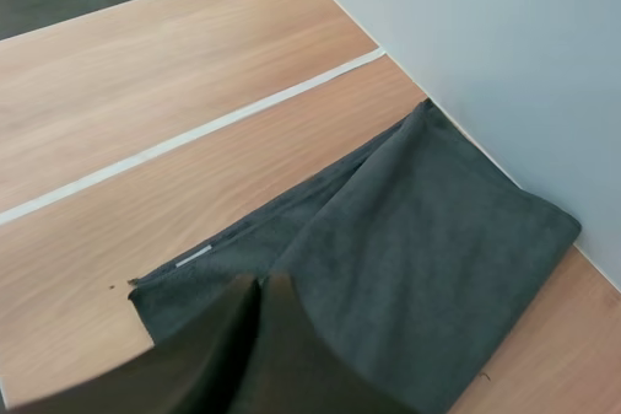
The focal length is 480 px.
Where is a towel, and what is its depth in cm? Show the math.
Position in the image: (412, 248)
Edges: (269, 202), (478, 372)
Apparent span = √((478 - 269)² + (372 - 202)²) = 269 px
Physical span ≈ 21.9 cm
Distance = focal length × physical span / apparent span = 480 × 21.9 / 269 = 39.1 cm
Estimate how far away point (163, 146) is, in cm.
45.5
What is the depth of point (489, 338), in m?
0.377
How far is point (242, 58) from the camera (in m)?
0.529
